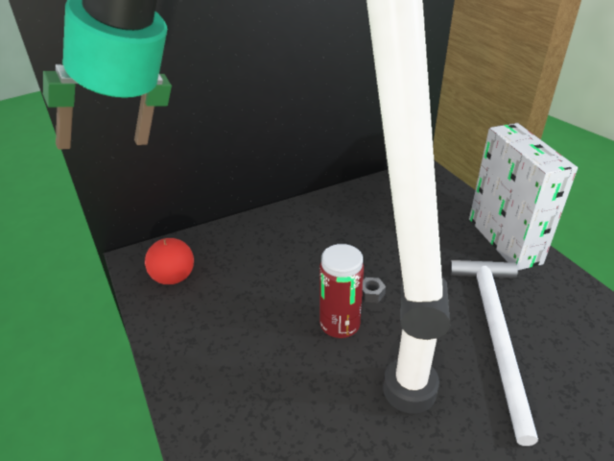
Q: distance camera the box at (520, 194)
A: 0.861 m
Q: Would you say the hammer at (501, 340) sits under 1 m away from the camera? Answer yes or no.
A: Yes
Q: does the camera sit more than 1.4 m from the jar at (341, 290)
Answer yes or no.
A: No
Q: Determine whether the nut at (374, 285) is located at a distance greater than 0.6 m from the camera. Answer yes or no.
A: Yes
